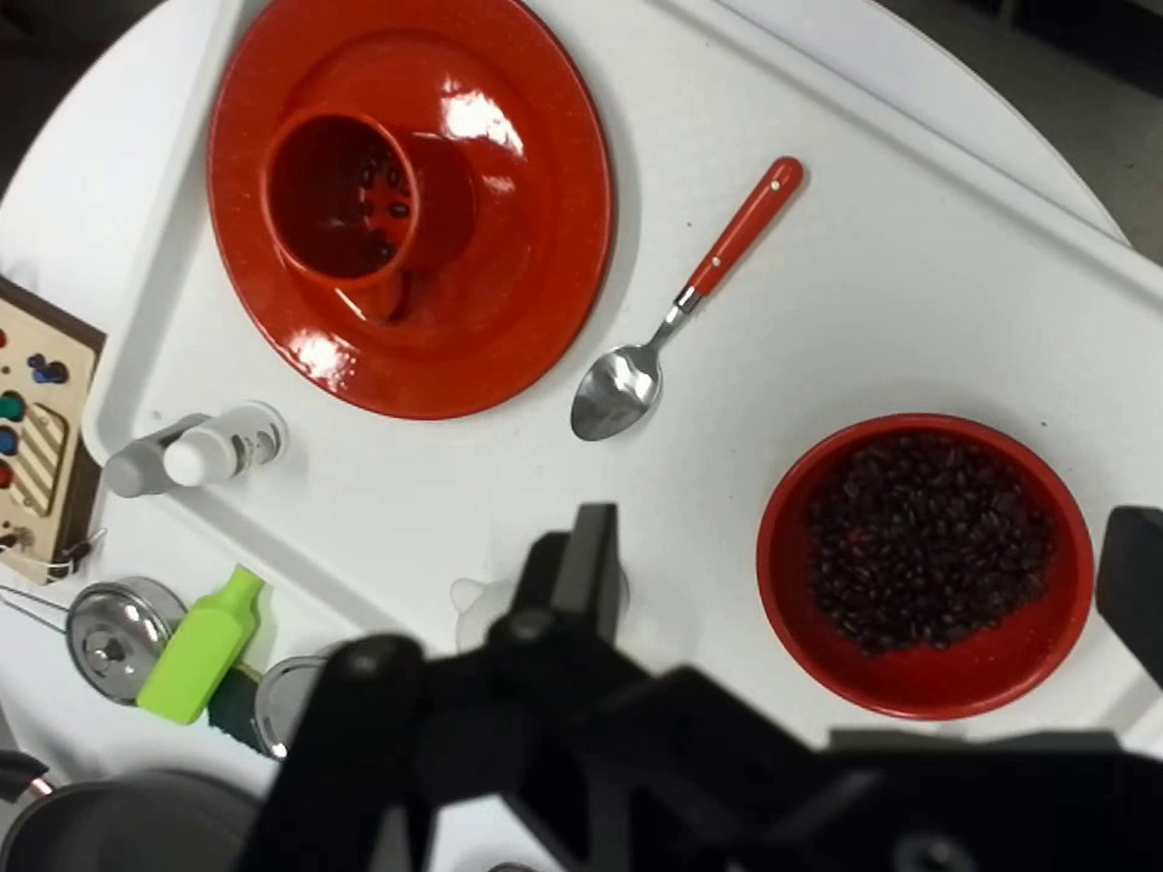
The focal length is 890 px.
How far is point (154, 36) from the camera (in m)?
0.55
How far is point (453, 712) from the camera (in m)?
0.11
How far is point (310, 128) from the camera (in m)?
0.46
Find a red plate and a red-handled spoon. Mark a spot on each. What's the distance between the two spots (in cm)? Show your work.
Red plate: pixel (530, 290), depth ≈ 51.6 cm
Red-handled spoon: pixel (677, 313), depth ≈ 49.9 cm
Gap in the image plane ≈ 8.7 cm
Depth gap = 51.6 - 49.9 = 1.7 cm
Straight-line distance = sqrt(gap in the image plane^2 + depth gap^2) = sqrt(8.7^2 + 1.7^2) = 8.9 cm
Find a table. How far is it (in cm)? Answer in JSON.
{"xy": [81, 194], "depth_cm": 59.6}
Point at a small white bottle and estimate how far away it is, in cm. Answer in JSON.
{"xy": [224, 446], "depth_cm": 54.8}
